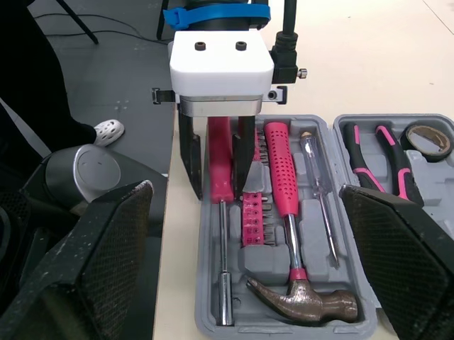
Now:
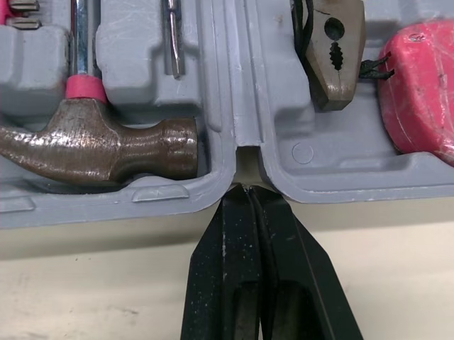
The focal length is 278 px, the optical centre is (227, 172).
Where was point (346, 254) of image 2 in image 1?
out of view
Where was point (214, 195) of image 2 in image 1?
[371, 332]
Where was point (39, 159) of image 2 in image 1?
[290, 308]
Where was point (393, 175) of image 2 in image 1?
out of view
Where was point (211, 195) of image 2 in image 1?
[369, 332]
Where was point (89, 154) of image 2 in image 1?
[310, 307]
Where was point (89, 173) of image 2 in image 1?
[311, 316]
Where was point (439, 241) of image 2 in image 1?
out of view
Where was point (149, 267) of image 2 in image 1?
out of view
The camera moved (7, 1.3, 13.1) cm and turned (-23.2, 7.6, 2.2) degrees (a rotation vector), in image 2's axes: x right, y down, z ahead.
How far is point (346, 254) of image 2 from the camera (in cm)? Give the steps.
Match in image 1: out of view, so can't triangulate
Estimated depth ≈ 10.3 cm
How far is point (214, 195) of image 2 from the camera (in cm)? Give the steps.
Match in image 1: (371, 332)
Lens distortion: small
Without the rotation = (371, 332) rotated by (23.2, -7.6, -2.2) degrees = (316, 196)
Shift in x = 316 - 214 = 102 px
Pixels from centre = 316 - 227 = 89 px
Depth = (focal length * move right - pixels from centre * move ahead) / shift = (278 * 7 - 89 * 13.1) / 102 = (1946 - 1165.9) / 102 = 780.1 / 102 = 7.6 cm
